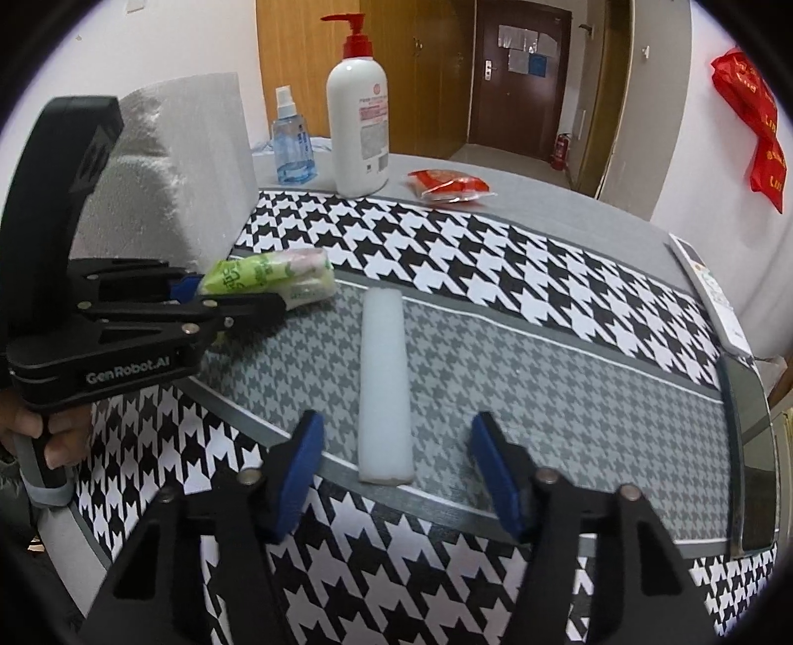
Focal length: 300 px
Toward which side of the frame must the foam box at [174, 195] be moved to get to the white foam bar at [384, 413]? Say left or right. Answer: right
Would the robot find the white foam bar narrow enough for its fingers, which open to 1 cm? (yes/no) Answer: No
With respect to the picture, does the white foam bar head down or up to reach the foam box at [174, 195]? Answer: up
